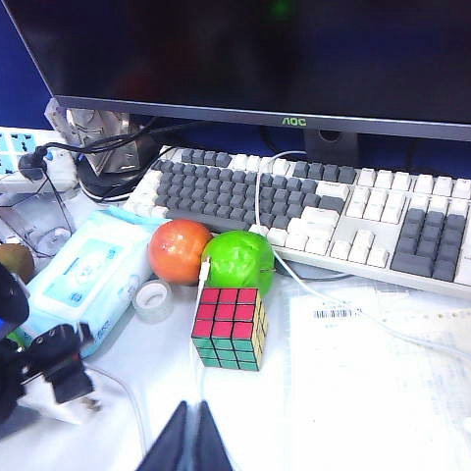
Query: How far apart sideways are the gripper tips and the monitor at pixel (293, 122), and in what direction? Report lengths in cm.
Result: 5.8 centimeters to the right
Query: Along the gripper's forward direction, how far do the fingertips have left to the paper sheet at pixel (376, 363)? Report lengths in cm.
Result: 22.8 centimeters
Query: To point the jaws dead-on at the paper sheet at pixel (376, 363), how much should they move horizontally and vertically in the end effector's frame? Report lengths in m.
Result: 0.134 meters to the right, 0.233 meters down
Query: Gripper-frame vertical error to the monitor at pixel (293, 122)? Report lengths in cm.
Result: 4.9 centimeters down
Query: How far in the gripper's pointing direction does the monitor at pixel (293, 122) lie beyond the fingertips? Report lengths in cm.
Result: 35.5 centimeters
